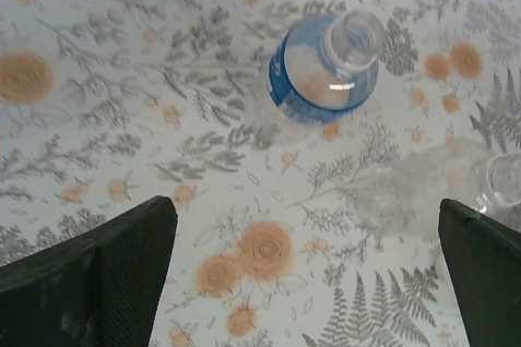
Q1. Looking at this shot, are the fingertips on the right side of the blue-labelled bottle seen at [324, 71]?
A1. No.

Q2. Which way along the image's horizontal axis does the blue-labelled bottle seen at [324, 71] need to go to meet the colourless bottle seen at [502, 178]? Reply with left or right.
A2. right

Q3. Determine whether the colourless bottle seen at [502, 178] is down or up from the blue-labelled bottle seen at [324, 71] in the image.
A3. down

